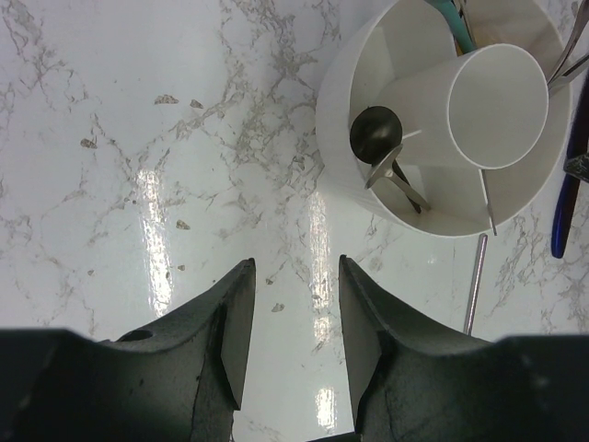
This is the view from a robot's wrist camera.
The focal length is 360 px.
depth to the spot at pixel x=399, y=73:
11 inches
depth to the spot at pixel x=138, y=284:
11 inches
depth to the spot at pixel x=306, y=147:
11 inches
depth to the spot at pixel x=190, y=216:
11 inches
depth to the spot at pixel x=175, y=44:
10 inches
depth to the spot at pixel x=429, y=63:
9 inches
